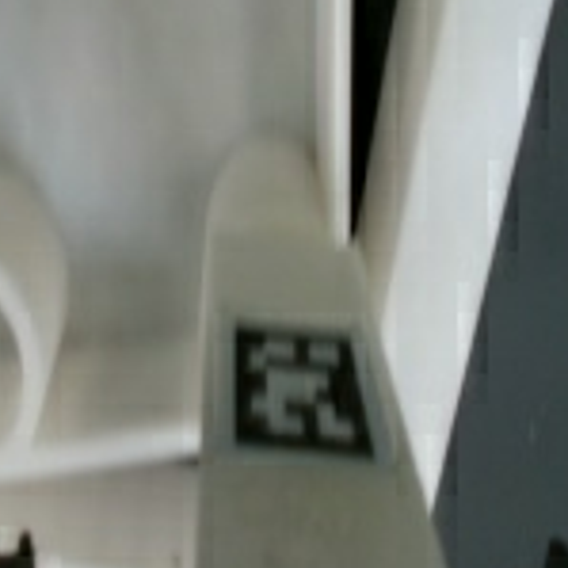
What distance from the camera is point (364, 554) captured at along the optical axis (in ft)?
0.253

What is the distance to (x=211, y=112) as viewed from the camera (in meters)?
0.151

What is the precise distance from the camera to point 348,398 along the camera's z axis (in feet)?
0.310

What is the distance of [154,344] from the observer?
16.5 centimetres

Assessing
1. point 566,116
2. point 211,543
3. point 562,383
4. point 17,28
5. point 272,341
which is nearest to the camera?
point 211,543

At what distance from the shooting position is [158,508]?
16.2 cm

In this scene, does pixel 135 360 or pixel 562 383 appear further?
pixel 562 383

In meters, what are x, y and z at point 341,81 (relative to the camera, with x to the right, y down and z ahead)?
(0.013, -0.025, 0.133)

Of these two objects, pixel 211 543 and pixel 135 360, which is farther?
pixel 135 360

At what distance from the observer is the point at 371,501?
0.271 ft

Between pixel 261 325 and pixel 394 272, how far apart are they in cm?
4.5

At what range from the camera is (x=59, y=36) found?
5.59 inches

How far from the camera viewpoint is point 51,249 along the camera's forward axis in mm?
152

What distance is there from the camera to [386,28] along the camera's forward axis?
0.490 ft

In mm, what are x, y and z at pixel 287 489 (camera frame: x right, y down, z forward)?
(0, 16, 82)

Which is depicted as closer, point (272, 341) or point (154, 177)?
point (272, 341)

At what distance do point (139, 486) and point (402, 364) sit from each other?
0.238ft

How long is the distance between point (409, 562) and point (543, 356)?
0.120 m

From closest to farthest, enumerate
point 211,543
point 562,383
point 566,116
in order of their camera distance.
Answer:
point 211,543 < point 566,116 < point 562,383

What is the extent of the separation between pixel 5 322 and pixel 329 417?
0.343 ft

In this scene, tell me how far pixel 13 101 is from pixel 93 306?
3.7 cm

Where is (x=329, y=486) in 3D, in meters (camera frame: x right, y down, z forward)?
(0.006, 0.016, 0.083)

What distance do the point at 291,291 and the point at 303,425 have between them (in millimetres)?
23
